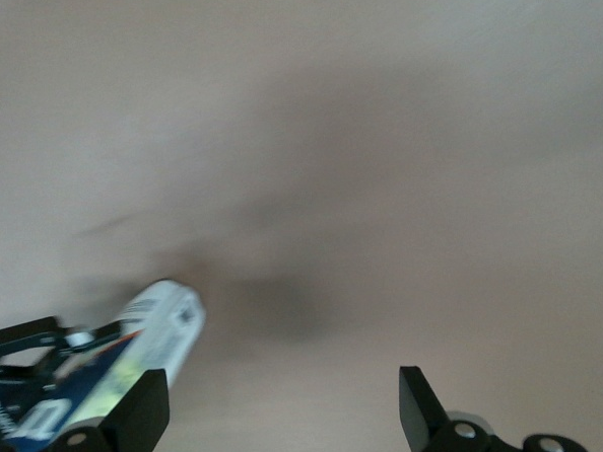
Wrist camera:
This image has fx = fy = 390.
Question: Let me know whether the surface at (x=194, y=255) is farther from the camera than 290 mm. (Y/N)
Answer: Y.

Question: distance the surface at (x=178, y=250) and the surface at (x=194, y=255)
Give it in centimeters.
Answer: 1.8 cm.

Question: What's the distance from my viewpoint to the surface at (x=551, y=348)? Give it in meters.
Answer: 0.344 m.

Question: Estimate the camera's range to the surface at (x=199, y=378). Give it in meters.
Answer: 0.475 m.

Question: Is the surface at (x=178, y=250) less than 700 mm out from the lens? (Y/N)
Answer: Y.

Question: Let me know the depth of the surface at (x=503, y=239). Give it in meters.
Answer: 0.316 m.

